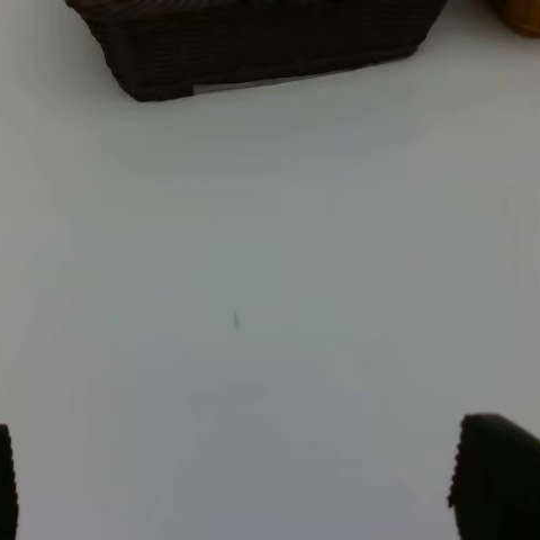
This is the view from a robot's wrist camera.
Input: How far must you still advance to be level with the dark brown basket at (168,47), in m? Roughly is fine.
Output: 0.39
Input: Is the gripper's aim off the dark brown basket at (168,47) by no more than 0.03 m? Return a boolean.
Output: False
